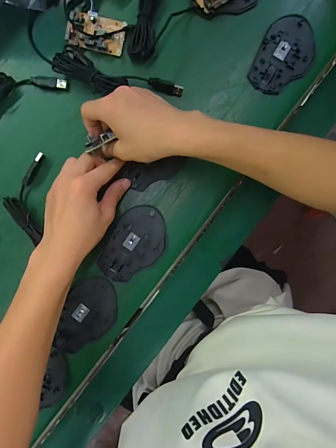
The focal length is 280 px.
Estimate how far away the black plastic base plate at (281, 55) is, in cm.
38.4
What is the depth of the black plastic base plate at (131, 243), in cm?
38.5
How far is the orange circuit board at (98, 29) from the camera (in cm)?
37.5
